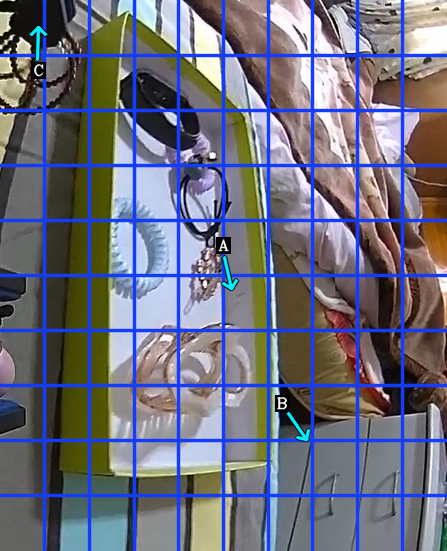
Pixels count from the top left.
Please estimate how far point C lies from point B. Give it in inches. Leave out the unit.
41.1

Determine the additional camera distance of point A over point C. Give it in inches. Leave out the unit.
7.1

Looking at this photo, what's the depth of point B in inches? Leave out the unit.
41.1

